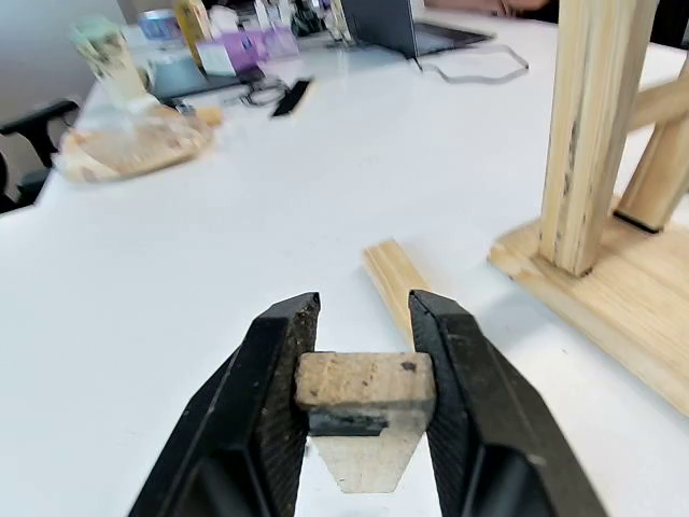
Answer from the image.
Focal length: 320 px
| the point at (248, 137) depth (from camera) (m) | 0.55 |
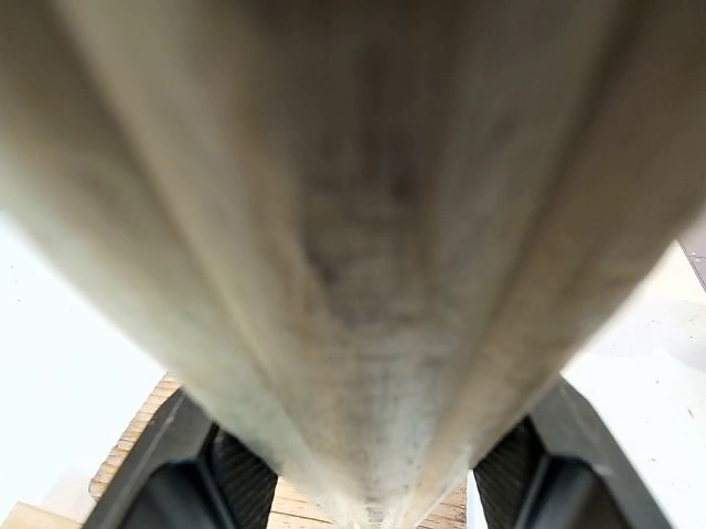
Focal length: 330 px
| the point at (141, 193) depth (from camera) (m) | 0.04 |
